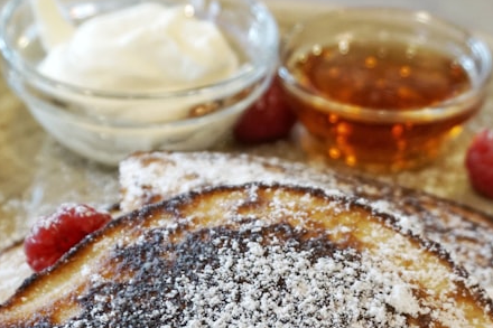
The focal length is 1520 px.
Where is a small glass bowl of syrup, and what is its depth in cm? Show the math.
Location: (383, 84)
Endpoints: (282, 84), (486, 86)
Size in the image = √((486 − 282)² + (86 − 84)²) = 204 px
Real size ≈ 5.2 cm
Depth = focal length × real size ÷ size in the image = 1520 × 5.2 ÷ 204 = 38.7 cm
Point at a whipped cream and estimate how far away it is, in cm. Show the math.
Location: (141, 52)
Endpoints: (45, 56), (233, 49)
Size in the image = √((233 − 45)² + (56 − 49)²) = 188 px
Real size ≈ 4.6 cm
Depth = focal length × real size ÷ size in the image = 1520 × 4.6 ÷ 188 = 37.2 cm
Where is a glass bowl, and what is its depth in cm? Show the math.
Location: (131, 106)
Endpoints: (3, 71), (277, 59)
Size in the image = √((277 − 3)² + (71 − 59)²) = 274 px
Real size ≈ 6.7 cm
Depth = focal length × real size ÷ size in the image = 1520 × 6.7 ÷ 274 = 37.2 cm
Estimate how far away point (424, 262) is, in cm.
30.1
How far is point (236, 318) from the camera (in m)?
0.284
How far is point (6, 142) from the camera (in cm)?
37.7
